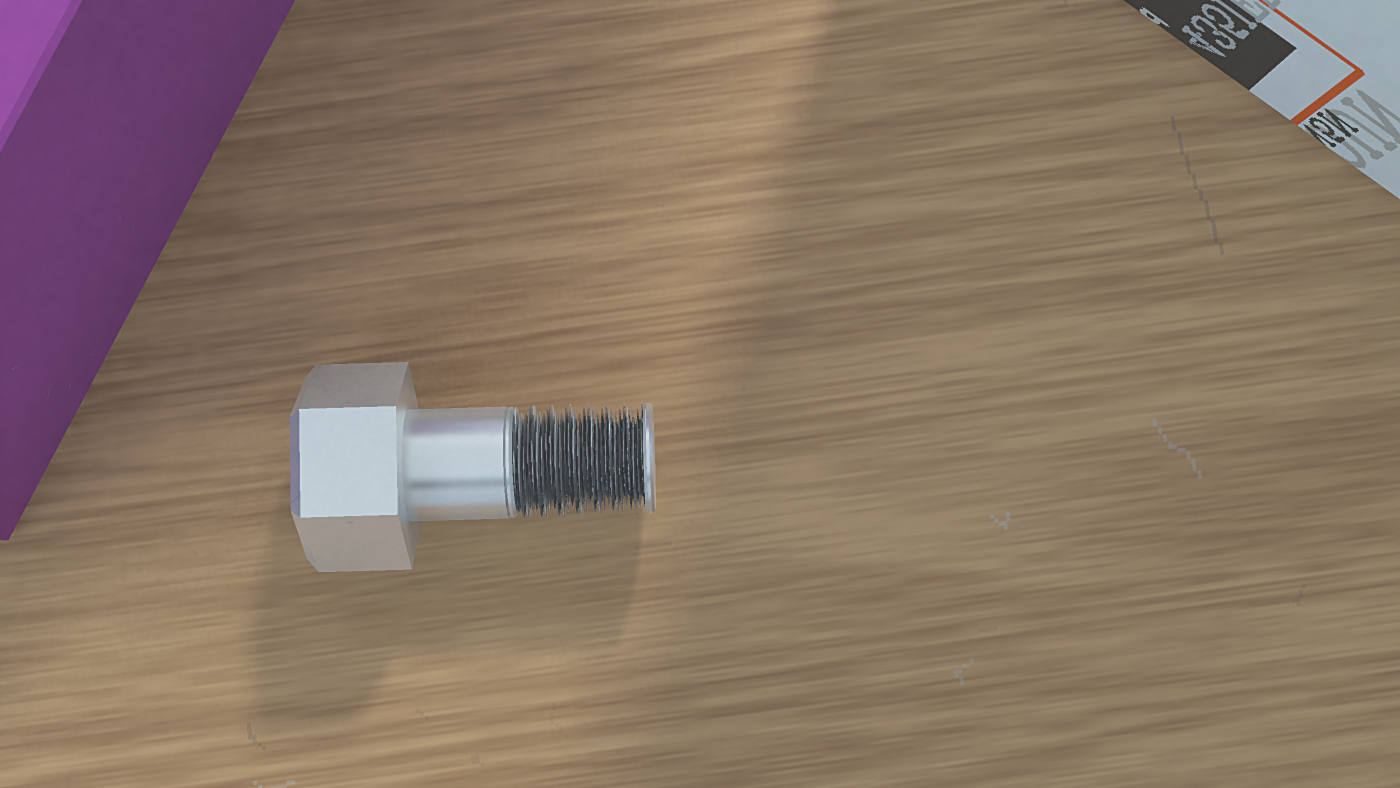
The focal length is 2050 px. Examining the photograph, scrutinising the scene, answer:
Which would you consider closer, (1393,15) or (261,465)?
(1393,15)

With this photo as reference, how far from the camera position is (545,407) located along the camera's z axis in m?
0.30

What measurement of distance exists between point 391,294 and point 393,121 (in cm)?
2.6

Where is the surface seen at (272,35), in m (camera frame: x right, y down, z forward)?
(-0.062, -0.052, 0.300)

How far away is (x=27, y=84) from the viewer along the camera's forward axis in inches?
9.04

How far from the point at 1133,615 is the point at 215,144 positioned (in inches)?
5.88

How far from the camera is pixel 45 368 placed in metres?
0.28

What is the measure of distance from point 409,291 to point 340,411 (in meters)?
0.03

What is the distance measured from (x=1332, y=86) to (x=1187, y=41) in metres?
0.03

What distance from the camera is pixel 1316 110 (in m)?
0.29

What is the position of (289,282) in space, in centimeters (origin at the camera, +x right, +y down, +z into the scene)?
(-6.0, -1.6, 29.9)

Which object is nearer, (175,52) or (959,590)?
(175,52)

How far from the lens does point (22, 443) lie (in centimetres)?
28.1

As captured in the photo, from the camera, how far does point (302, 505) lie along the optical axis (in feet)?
0.89

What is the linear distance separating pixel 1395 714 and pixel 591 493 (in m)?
0.12

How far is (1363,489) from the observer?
0.973 feet

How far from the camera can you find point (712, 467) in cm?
29.7

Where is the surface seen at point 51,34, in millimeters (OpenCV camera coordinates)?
(-73, -40, 230)

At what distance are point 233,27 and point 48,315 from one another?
48 mm

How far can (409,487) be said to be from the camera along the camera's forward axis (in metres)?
0.28
